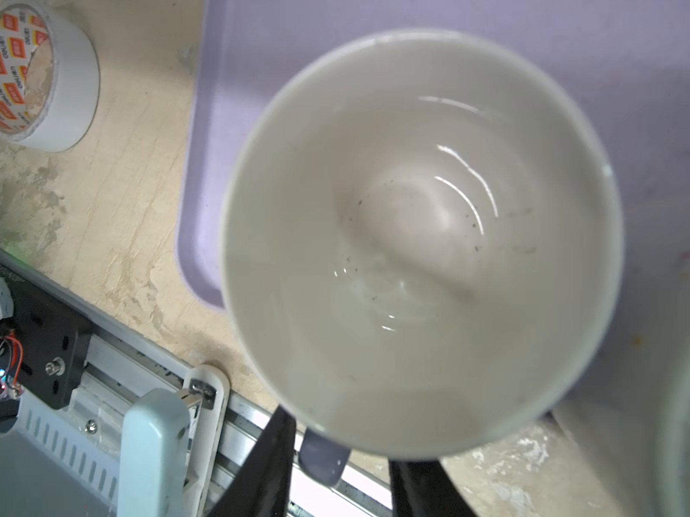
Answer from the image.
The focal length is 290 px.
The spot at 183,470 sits 157mm from the camera.
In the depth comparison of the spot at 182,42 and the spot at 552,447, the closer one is the spot at 552,447.
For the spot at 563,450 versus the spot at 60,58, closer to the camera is the spot at 563,450.
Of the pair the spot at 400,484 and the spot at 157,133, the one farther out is the spot at 157,133.
